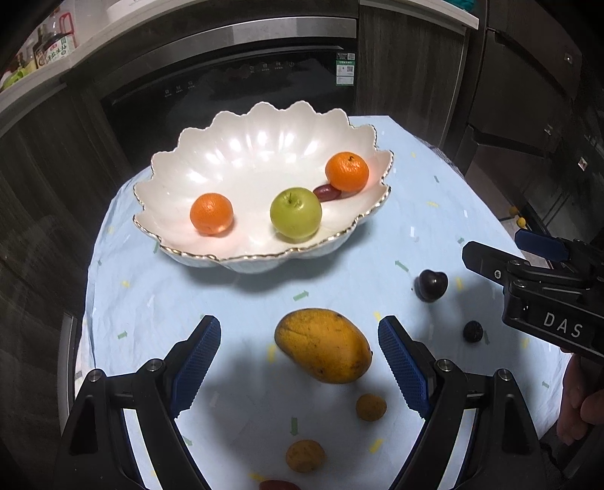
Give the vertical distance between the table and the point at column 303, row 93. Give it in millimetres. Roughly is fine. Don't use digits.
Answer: thirty millimetres
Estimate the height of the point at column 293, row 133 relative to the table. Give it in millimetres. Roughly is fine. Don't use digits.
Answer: thirty millimetres
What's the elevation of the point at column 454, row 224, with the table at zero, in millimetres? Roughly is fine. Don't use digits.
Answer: zero millimetres
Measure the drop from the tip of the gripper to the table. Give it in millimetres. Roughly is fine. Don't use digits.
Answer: sixty millimetres
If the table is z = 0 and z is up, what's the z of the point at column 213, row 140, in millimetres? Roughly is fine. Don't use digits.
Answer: forty-three millimetres
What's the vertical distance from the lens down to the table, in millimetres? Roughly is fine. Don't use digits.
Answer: one hundred eighty-seven millimetres
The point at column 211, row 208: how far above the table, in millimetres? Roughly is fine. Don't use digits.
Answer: forty-three millimetres
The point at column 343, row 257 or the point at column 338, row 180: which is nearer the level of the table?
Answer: the point at column 343, row 257
